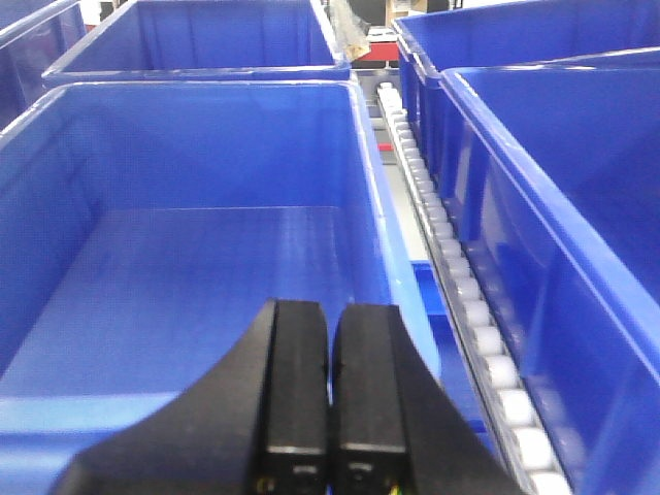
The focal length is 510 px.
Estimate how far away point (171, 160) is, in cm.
59.6
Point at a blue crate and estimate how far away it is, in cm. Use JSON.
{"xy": [163, 40], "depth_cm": 102.0}
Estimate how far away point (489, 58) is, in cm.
85.7
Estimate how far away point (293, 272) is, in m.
0.533
